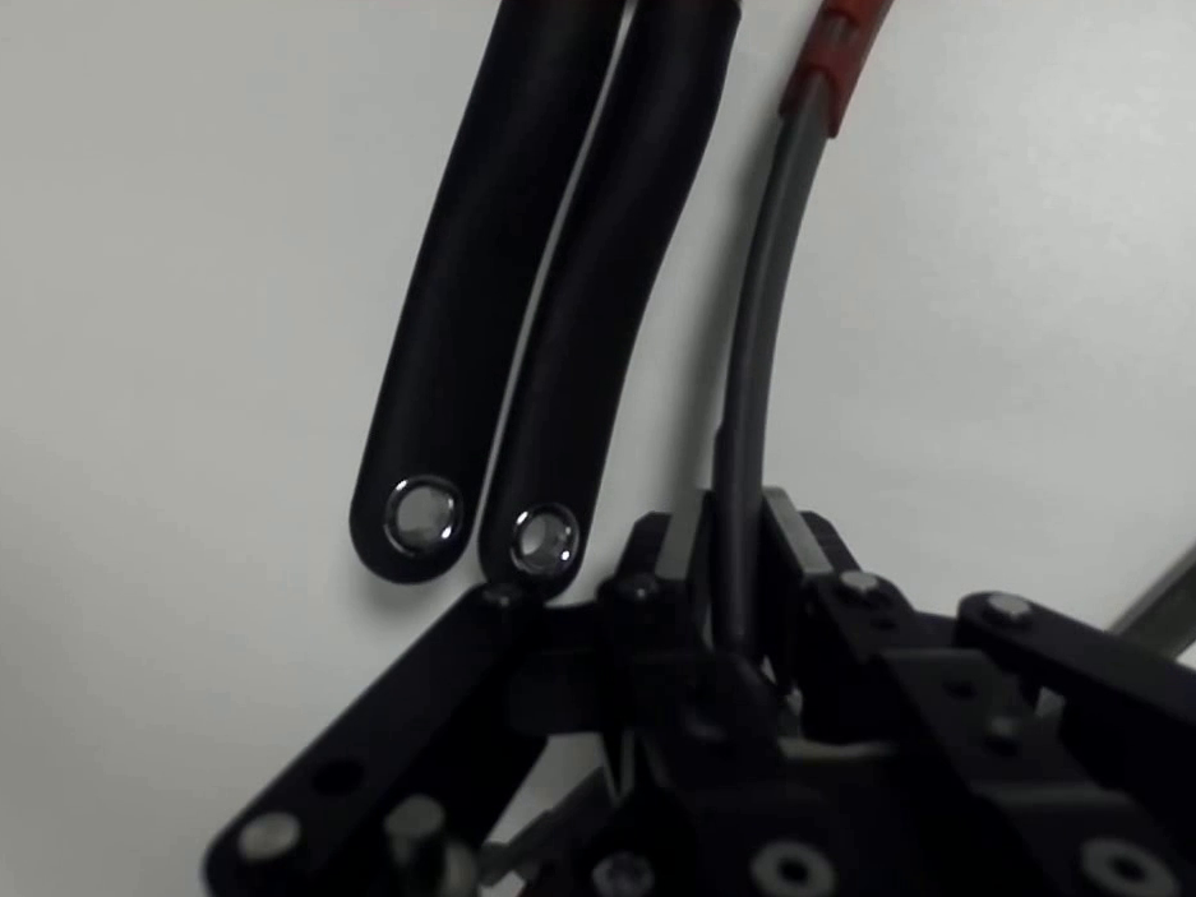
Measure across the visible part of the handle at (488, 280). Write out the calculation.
Physical size ≈ 2.2 cm
Edge pixels: (416, 259), (529, 292)
Apparent size = √((529 - 416)² + (292 - 259)²) = 118 px
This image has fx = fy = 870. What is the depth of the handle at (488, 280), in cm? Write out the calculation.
Depth = focal length × physical size / apparent size = 870 × 2.2 / 118 = 16.2 cm
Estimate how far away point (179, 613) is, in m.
0.212
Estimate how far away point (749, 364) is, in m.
0.159
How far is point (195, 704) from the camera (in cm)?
21.0
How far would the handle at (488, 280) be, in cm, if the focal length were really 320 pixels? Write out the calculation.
Depth = focal length × physical size / apparent size = 320 × 2.2 / 118 = 6.0 cm
